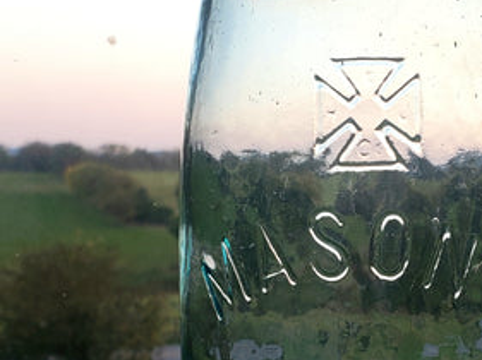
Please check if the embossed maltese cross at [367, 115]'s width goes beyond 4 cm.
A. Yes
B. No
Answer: B
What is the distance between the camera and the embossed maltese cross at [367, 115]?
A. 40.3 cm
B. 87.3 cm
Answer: A
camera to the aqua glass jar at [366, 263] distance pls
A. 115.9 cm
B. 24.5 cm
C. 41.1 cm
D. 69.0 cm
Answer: C
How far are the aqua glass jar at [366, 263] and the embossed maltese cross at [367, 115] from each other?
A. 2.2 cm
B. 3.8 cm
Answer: B
